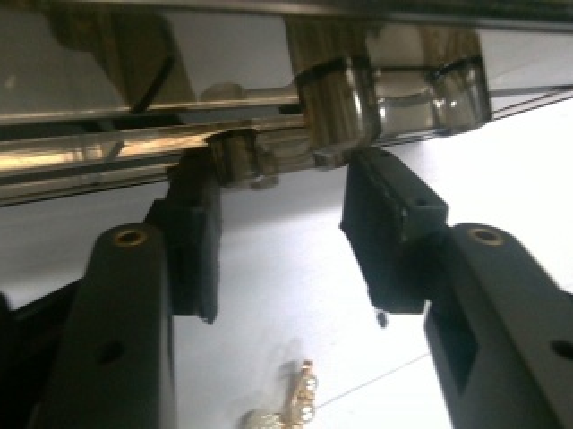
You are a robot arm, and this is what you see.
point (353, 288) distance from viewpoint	162 mm
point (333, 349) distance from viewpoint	155 mm
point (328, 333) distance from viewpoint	154 mm
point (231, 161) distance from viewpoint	89 mm
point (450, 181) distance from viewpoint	200 mm
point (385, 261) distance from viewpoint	80 mm
